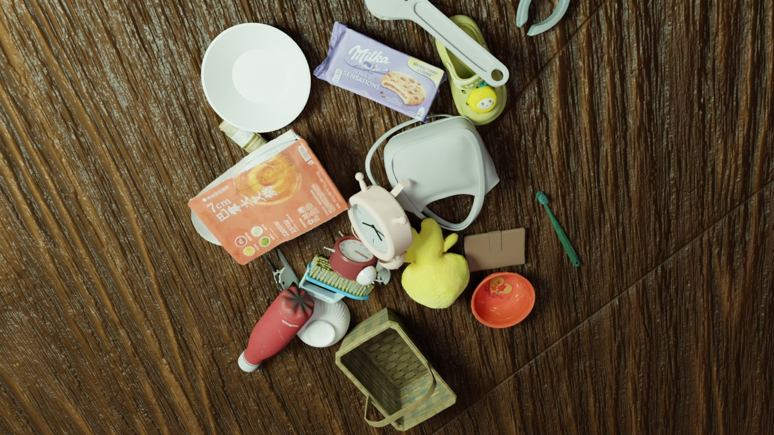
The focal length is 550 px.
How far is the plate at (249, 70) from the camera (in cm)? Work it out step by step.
Edge pixels: (255, 22), (255, 132)
Physical size parallel to the image plane ≈ 18.3 cm
Size in pixels = 132 − 22 = 110 px
Depth = focal length × physical size / size in pixels = 550 × 18.3 / 110 = 91.5 cm
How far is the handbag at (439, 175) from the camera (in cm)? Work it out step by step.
Edge pixels: (380, 137), (478, 215)
Physical size parallel to the image plane ≈ 22.8 cm
Size in pixels = √((478 − 380)² + (215 − 137)²) = 125 px
Depth = focal length × physical size / size in pixels = 550 × 22.8 / 125 = 100.3 cm
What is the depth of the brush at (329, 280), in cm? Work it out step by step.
Edge pixels: (307, 265), (368, 298)
Physical size parallel to the image plane ≈ 13.7 cm
Size in pixels = √((368 − 307)² + (298 − 265)²) = 69 px
Depth = focal length × physical size / size in pixels = 550 × 13.7 / 69 = 109.2 cm
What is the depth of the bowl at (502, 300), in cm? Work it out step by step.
Edge pixels: (471, 300), (535, 300)
Physical size parallel to the image plane ≈ 13.1 cm
Size in pixels = 535 − 471 = 64 px
Depth = focal length × physical size / size in pixels = 550 × 13.1 / 64 = 112.6 cm
